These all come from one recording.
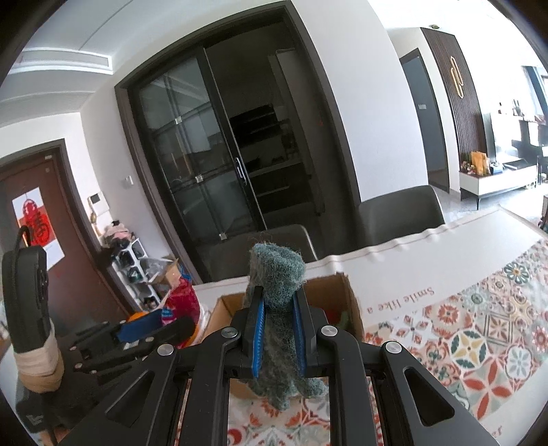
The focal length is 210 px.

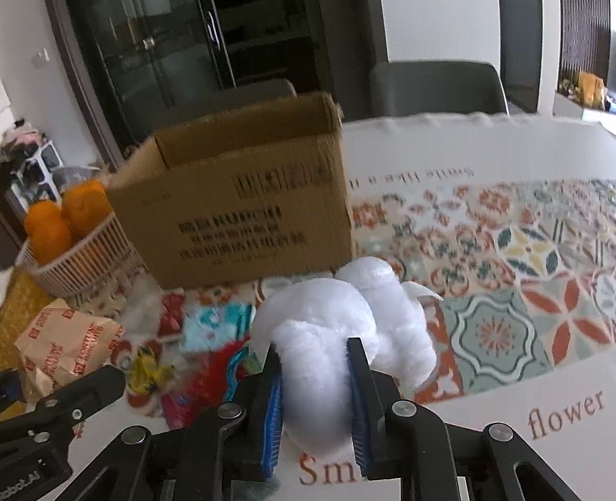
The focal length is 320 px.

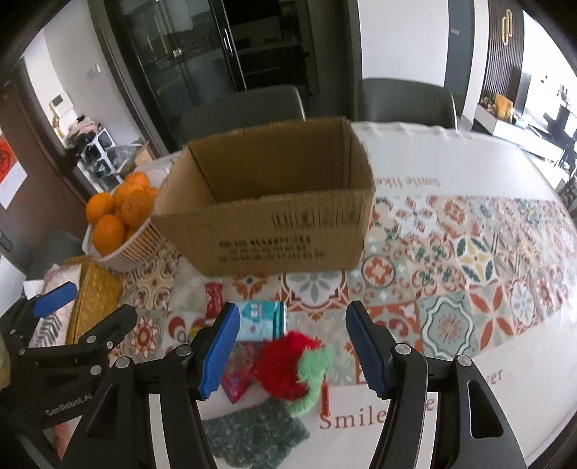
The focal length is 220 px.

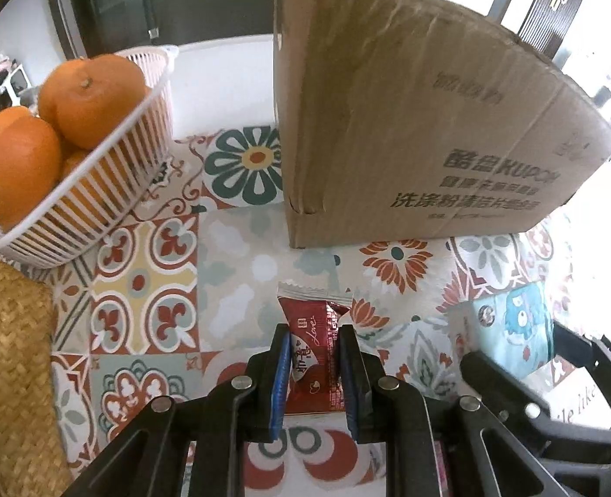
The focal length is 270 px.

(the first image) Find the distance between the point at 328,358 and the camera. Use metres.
0.067
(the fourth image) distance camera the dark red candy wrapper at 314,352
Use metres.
0.107
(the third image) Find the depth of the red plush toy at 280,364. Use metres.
0.196
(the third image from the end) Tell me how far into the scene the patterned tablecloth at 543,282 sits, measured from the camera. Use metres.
0.274
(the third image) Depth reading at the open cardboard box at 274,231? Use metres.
0.220
